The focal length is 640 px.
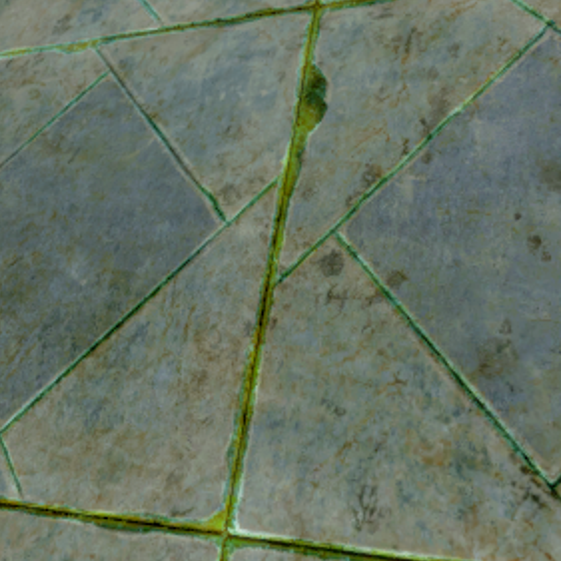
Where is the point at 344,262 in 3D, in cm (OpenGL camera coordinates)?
(14, 4, -135)

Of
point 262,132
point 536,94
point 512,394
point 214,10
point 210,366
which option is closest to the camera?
point 512,394

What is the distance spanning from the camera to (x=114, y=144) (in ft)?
5.61

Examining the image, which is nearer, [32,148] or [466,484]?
[466,484]

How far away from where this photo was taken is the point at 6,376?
64.8 inches

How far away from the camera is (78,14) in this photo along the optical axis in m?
1.92

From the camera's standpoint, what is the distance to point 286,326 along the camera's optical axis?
54.1 inches

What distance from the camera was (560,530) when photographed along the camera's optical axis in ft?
3.57

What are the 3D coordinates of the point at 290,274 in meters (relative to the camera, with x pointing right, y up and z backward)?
(0.03, 0.02, -1.40)

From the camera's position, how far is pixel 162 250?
156 cm

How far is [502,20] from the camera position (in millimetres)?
1331

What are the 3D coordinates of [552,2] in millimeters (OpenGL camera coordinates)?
(609, 617, -1291)

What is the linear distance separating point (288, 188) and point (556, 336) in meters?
0.65

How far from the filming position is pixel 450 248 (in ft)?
4.15

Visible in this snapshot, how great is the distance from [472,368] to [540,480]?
0.21 meters

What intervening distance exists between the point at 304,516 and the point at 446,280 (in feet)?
1.65

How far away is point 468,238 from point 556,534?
0.52 m

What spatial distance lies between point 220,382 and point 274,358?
0.13 meters

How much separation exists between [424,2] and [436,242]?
1.99 ft

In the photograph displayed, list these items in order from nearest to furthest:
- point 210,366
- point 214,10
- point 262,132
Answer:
point 210,366 < point 262,132 < point 214,10

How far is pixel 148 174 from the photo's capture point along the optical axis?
64.3 inches

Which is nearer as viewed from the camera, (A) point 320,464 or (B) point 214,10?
(A) point 320,464
